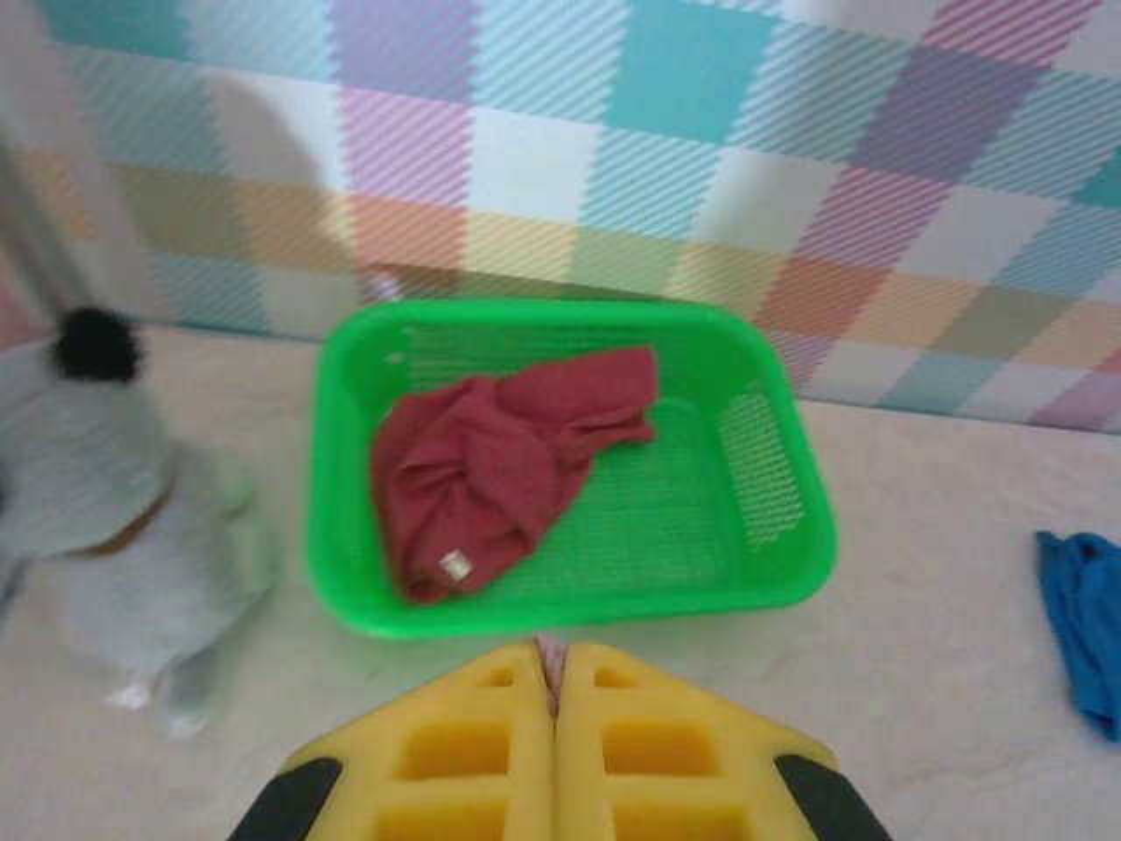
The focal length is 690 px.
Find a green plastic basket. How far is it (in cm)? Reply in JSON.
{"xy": [706, 517], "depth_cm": 59.7}
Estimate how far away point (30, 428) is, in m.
0.330
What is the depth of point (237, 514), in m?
0.507
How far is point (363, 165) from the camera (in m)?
0.494
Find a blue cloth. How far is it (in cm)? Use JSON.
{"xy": [1079, 568], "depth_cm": 59.4}
